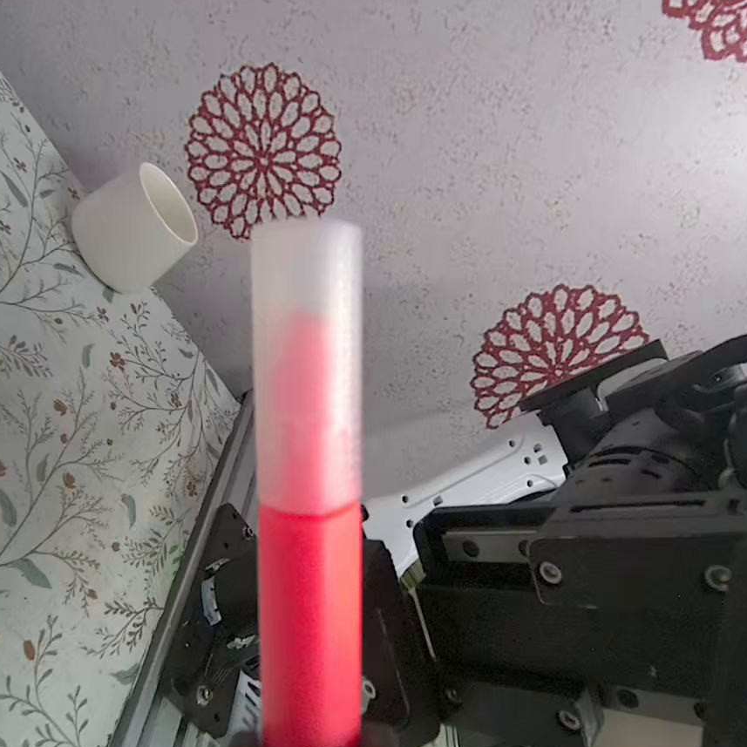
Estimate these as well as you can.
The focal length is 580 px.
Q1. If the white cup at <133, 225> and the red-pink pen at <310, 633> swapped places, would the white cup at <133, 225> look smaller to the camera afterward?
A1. No

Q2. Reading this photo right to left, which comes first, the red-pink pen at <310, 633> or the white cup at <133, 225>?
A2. The red-pink pen

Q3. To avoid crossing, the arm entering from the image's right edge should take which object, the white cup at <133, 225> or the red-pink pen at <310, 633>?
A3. The red-pink pen

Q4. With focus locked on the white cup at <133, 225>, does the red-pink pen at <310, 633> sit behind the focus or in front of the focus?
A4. In front of the focus

